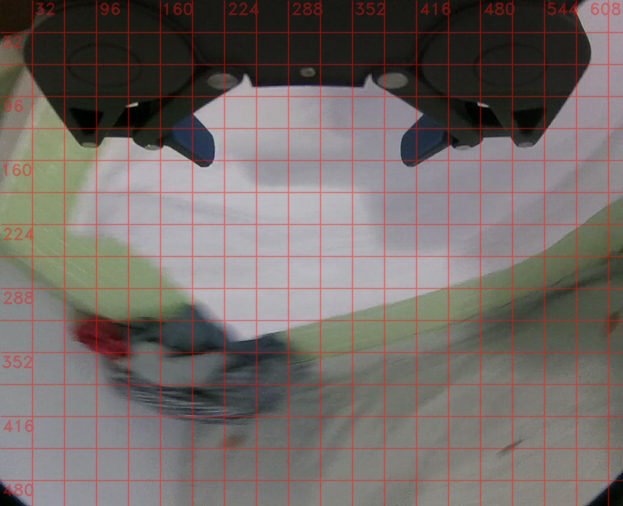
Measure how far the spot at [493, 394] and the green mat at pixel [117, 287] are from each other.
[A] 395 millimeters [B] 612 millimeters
B
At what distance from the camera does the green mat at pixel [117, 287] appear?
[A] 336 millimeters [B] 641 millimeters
A
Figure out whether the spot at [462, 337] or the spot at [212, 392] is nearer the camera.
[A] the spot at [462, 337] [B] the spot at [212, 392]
B
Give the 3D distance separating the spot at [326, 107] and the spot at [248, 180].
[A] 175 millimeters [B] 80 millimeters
B
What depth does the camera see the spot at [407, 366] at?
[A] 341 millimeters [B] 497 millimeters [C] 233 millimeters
B
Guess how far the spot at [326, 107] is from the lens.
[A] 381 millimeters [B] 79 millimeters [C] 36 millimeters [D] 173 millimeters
D
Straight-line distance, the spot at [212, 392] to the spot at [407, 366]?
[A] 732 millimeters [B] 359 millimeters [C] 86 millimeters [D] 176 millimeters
B
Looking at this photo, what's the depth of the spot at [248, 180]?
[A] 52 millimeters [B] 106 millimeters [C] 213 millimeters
C
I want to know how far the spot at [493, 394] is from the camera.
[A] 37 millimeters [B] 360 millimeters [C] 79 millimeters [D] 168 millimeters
B
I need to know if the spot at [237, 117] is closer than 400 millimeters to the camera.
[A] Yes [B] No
A
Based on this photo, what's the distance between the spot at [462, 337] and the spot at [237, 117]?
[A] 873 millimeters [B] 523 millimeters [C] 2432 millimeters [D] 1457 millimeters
B
